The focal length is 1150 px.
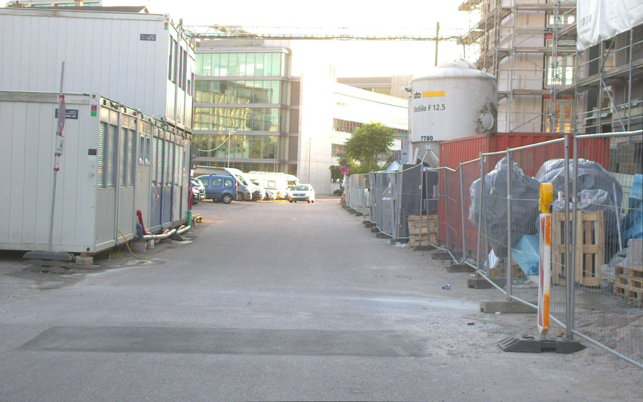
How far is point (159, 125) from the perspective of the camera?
2711 centimetres

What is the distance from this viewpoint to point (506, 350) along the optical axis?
10.8 m

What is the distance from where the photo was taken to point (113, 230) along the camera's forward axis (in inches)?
837

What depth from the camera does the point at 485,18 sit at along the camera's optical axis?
66.3 metres

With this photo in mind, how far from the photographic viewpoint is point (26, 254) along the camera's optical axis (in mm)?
22273

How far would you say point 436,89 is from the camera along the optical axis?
32.4 meters

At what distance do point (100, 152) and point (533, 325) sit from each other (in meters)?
9.89

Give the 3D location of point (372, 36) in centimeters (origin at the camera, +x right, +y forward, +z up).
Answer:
(176, 3824, 531)

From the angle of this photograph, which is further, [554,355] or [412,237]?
[412,237]

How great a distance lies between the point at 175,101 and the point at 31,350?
65.5ft

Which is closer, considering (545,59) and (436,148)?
(436,148)

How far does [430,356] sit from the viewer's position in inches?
410

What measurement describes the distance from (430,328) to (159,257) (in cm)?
1260

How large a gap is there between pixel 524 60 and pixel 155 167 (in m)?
31.3

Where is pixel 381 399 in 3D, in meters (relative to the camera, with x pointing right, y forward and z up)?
(0.45, 8.27, -1.45)

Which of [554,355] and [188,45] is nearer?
[554,355]

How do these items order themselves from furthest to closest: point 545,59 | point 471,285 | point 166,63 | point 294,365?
1. point 545,59
2. point 166,63
3. point 471,285
4. point 294,365

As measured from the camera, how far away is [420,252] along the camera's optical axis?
27.0m

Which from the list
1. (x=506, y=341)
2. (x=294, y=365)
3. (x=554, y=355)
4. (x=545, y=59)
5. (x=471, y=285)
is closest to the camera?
(x=294, y=365)

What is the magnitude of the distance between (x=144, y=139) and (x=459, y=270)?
7914 mm

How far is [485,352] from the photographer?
1060cm

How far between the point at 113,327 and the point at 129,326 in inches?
6.8

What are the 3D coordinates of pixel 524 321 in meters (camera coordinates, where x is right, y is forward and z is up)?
(2.38, 13.35, -1.44)
